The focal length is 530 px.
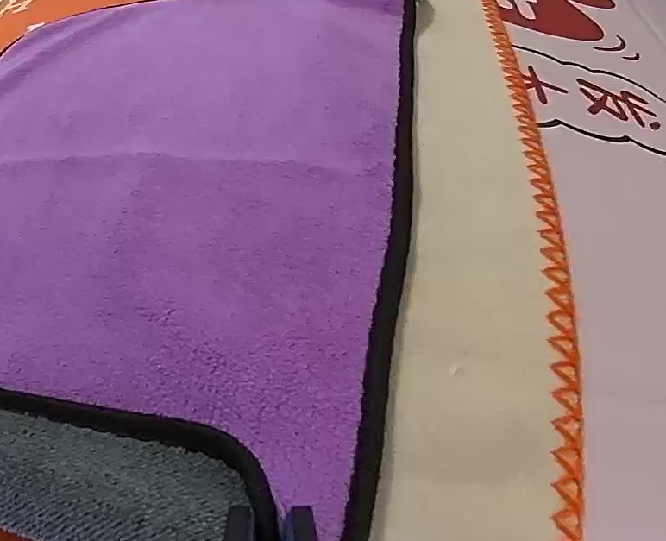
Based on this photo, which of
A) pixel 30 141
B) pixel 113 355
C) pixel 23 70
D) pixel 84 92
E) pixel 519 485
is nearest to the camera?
pixel 519 485

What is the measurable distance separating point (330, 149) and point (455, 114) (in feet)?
0.23

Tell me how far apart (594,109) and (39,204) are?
0.28 metres

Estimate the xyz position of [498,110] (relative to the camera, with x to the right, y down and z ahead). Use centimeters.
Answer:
(8.3, -8.3, 24.8)

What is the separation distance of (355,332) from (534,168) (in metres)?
0.12

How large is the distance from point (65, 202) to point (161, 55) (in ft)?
0.39

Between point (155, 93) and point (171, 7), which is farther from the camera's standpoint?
point (171, 7)

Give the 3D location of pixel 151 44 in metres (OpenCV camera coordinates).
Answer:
(-0.103, -0.142, 0.287)

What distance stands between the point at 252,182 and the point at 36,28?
0.893 feet

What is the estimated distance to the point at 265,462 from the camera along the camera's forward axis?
13.8 centimetres

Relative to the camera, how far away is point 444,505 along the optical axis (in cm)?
13.6

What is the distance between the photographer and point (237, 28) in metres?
0.29

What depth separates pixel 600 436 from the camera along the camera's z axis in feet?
0.49

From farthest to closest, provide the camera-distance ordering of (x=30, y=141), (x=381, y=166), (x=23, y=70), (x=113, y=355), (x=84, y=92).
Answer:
(x=23, y=70) > (x=84, y=92) > (x=30, y=141) > (x=381, y=166) > (x=113, y=355)

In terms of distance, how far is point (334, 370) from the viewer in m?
0.16

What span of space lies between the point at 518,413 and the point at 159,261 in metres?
0.13

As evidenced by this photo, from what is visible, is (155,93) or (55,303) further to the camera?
(155,93)

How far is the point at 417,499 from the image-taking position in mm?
137

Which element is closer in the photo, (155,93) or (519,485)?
(519,485)

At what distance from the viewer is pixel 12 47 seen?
0.32 metres

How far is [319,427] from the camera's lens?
14.5 cm

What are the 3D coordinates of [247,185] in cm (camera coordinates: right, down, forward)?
(-3.3, -3.4, 20.6)

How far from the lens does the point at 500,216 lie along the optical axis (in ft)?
0.67
